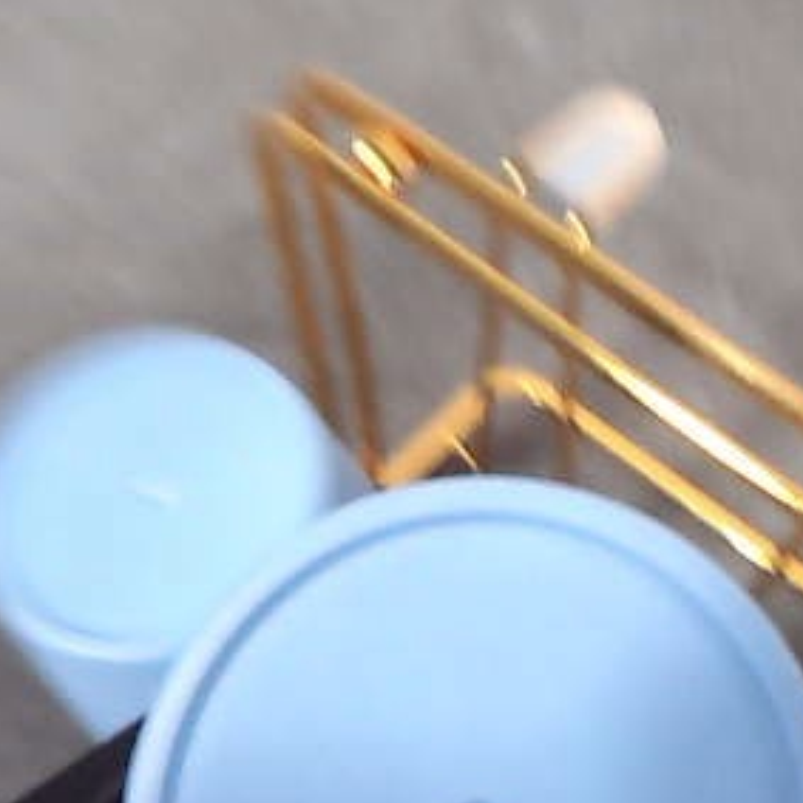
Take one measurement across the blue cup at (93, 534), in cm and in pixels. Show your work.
Actual size: about 5.8 cm
Endpoints: (0, 629), (263, 362)
Apparent size = sqrt((263 - 0)^2 + (629 - 362)^2) = 375 px
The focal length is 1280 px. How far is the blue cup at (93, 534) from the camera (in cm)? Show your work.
Depth = focal length * actual size / apparent size = 1280 * 5.8 / 375 = 19.8 cm
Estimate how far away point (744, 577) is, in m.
0.351
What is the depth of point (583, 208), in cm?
23.5
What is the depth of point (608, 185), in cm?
23.7
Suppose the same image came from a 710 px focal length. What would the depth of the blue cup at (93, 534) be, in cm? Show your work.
Depth = focal length * actual size / apparent size = 710 * 5.8 / 375 = 11.0 cm
